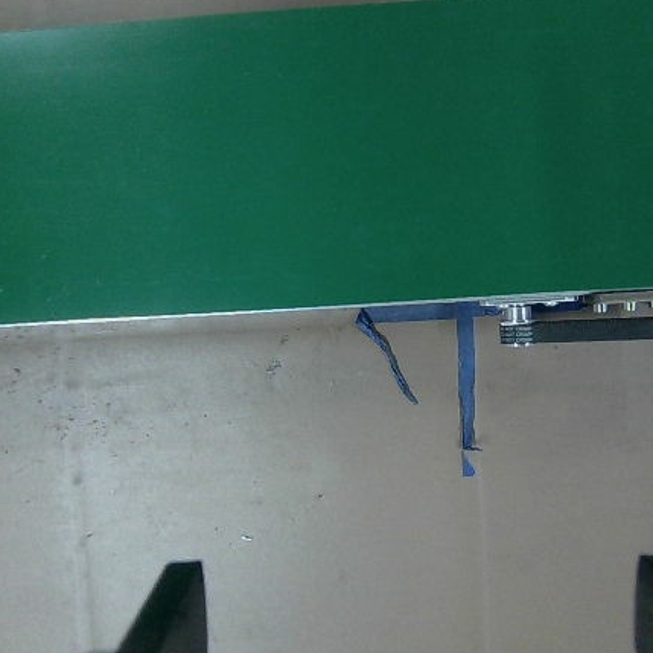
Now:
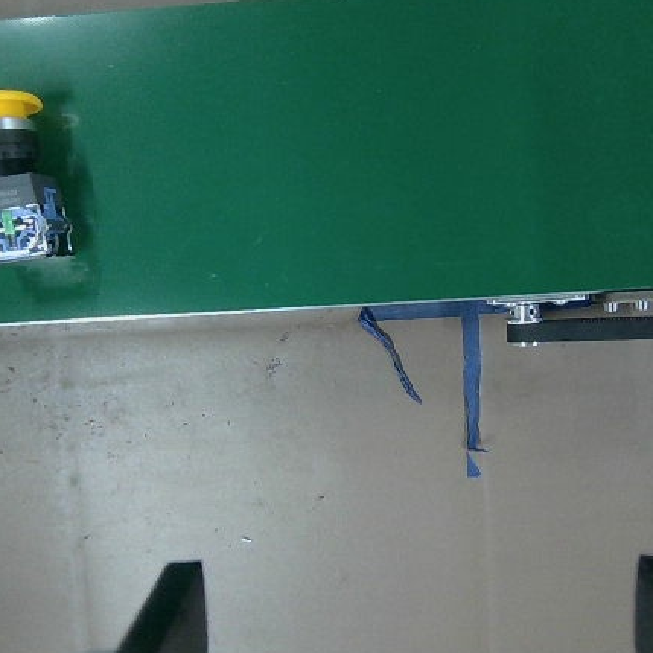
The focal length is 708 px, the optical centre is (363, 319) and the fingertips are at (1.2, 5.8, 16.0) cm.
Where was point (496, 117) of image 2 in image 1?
[492, 125]
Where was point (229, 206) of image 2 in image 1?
[230, 210]
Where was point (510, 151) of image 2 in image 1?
[505, 157]
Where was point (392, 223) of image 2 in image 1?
[390, 226]
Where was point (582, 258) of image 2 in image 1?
[573, 258]
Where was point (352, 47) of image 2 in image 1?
[351, 58]
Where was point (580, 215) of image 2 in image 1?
[571, 218]
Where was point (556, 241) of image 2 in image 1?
[547, 243]
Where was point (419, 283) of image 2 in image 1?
[417, 284]
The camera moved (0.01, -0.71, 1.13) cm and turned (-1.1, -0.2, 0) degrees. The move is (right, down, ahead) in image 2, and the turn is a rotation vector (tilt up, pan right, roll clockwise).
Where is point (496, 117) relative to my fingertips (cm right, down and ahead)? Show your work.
Match in image 1: (492, 125)
Lens distortion: small
With the camera's turn undone = (492, 125) rotated by (1.1, 0.2, 0) degrees = (495, 110)
Disparity in y = 110 - 117 = -7 px, too small to triangulate
Depth by eye ≈ 33.9 cm
Right of the camera = (x - centre x) * depth / focal length = (496 - 363) * 33.9 / 708 = 6.4 cm
Down from the camera = (y - centre y) * depth / focal length = (117 - 319) * 33.9 / 708 = -9.7 cm
From the fingertips = (right, down, depth) - fingertips = (6.4, -9.7, 33.9) - (1.2, 5.8, 16.0) = (5.2, -15.5, 17.9) cm
Between the fingers? no
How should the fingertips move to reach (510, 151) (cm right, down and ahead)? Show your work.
Match in image 1: (505, 157)
Lens distortion: small
With the camera's turn undone = (505, 157) rotated by (1.1, 0.2, 0) degrees = (508, 143)
Disparity in y = 143 - 151 = -8 px, too small to triangulate
Depth by eye ≈ 34.0 cm
Right of the camera = (x - centre x) * depth / focal length = (510 - 363) * 34.0 / 708 = 7.1 cm
Down from the camera = (y - centre y) * depth / focal length = (151 - 319) * 34.0 / 708 = -8.1 cm
From the fingertips = (right, down, depth) - fingertips = (7.1, -8.1, 34.0) - (1.2, 5.8, 16.0) = (5.9, -13.9, 18.0) cm
Between the fingers? no
